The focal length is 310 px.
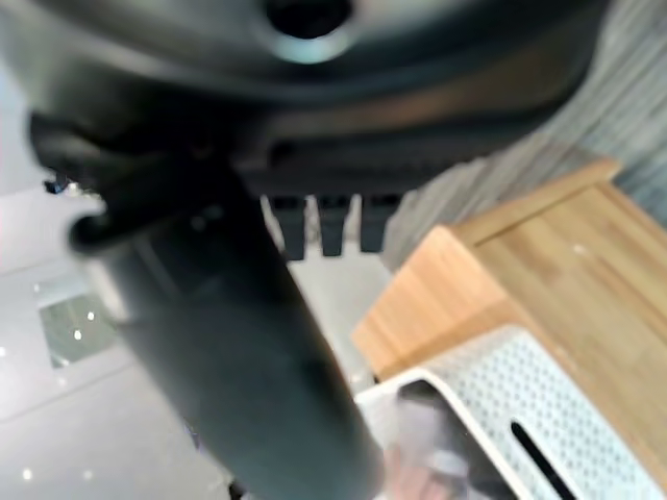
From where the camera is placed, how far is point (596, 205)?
492 millimetres

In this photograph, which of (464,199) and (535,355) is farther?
(464,199)

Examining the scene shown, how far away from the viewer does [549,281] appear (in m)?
0.395

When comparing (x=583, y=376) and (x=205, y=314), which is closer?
(x=205, y=314)

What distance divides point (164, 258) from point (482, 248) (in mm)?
407

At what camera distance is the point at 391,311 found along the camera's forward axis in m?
0.574

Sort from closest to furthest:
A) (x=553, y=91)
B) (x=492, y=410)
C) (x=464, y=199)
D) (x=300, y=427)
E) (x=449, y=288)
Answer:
(x=553, y=91) → (x=300, y=427) → (x=492, y=410) → (x=449, y=288) → (x=464, y=199)

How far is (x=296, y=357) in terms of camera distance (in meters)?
0.076

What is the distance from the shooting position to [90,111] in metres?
0.052

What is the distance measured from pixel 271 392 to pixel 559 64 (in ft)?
0.284

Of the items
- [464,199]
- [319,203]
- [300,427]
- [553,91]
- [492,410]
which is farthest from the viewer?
[464,199]

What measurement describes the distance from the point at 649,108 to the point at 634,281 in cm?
28.4

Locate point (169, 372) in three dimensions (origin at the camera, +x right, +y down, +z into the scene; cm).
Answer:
(-3.5, 2.4, 6.8)

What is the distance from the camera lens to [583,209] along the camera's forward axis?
18.92 inches

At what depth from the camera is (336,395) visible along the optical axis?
3.39 inches

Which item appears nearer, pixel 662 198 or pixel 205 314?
pixel 205 314

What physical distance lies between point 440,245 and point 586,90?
42.1cm

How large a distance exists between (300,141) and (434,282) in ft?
1.383

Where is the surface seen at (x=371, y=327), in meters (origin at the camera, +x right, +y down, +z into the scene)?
(0.081, 0.143, 0.664)

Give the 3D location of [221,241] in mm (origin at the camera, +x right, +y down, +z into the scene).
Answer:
(-23, -4, 65)

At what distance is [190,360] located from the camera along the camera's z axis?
0.222ft

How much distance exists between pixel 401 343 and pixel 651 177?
0.491 m

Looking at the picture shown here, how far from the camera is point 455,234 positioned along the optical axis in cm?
40.7
